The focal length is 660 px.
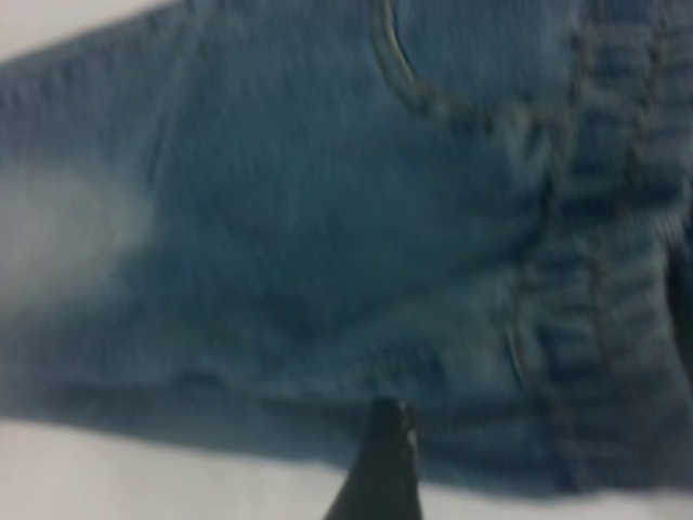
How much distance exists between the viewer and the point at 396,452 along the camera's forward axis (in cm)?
10.2

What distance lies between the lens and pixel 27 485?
1.345 feet

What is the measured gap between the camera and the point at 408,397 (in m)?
0.279

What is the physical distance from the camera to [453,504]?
271 mm

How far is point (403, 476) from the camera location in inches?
3.78

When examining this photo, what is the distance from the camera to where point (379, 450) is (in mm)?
104
